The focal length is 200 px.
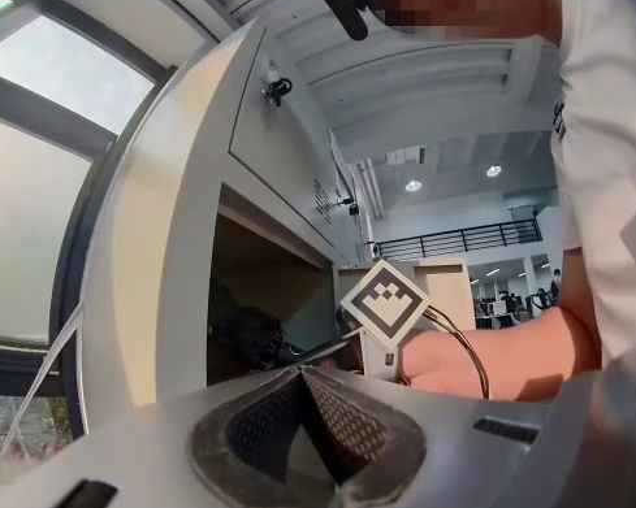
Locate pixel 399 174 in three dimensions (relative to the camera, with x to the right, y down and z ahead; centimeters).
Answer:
(215.3, -208.3, 491.8)

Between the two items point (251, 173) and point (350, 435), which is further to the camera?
point (251, 173)

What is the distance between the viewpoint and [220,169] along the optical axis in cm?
13.5

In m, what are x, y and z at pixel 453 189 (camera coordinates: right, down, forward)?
(3.763, -1.848, 4.940)

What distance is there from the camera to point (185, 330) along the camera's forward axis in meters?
0.087

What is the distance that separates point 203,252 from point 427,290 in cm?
36.2

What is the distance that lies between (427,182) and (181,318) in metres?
6.117

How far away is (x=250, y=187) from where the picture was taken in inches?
6.54

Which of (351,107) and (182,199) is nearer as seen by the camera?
(182,199)

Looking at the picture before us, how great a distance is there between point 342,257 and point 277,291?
0.502 ft

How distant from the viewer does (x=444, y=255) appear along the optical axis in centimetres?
528.5

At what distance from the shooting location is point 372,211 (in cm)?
598.7

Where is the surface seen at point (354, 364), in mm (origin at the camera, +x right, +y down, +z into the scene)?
(38, 108, 177)

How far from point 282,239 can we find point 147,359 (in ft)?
0.602

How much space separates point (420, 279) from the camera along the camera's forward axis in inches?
13.59

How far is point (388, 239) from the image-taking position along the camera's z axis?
585.9cm

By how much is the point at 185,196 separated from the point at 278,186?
0.399ft

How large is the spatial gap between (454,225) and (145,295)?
654.1 centimetres

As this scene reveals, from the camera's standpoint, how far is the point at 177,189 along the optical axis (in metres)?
0.104

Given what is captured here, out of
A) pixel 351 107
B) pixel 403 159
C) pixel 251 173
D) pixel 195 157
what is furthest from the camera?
pixel 403 159

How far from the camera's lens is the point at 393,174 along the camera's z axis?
16.196 ft

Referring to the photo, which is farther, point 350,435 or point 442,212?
point 442,212

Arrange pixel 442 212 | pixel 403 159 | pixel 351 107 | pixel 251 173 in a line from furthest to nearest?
pixel 442 212 > pixel 403 159 > pixel 351 107 > pixel 251 173
